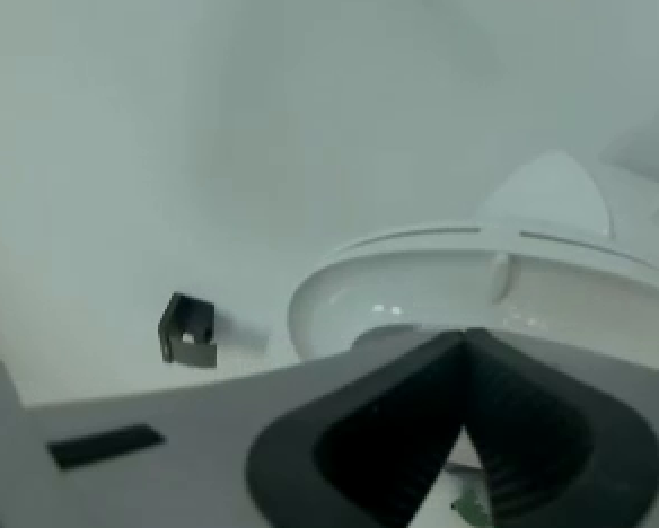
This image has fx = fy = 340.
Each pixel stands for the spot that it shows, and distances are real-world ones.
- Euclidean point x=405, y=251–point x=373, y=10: 36.6cm
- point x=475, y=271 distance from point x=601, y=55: 47.4cm
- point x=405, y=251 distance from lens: 24.4cm
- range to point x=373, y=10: 38.8cm
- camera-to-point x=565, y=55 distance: 36.8cm
